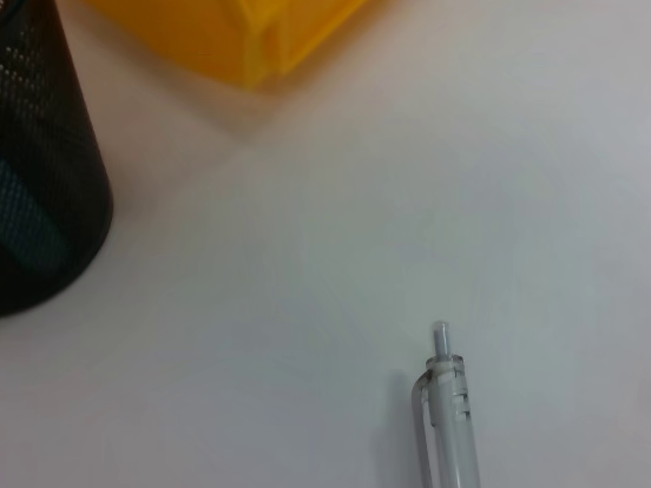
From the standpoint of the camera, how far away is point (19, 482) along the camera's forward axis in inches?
8.12

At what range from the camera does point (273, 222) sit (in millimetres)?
259

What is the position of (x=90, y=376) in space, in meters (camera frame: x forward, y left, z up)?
(0.224, 0.074, -0.042)

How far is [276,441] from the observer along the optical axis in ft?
0.717

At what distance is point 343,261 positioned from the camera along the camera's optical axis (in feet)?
0.830

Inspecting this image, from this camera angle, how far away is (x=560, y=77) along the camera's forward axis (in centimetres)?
30.4

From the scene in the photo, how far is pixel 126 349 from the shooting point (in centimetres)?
23.0

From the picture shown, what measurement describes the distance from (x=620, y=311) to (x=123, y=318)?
0.169m

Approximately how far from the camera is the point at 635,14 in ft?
1.072

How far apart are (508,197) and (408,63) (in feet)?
0.240

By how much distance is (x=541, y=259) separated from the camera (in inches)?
10.25

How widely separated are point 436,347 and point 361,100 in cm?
10.9

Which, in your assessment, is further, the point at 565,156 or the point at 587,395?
the point at 565,156

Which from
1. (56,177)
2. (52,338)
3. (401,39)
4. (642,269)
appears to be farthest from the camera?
(401,39)

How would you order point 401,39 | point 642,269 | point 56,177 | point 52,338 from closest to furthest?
point 56,177 < point 52,338 < point 642,269 < point 401,39

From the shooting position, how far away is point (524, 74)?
30.3 cm

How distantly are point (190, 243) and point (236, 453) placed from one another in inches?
2.99

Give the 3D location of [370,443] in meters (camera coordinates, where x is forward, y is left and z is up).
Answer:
(0.221, -0.014, -0.062)

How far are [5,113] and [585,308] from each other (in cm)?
19.1

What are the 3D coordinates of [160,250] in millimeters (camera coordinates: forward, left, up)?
(249, 57, -2)

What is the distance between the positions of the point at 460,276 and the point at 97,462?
0.439 feet
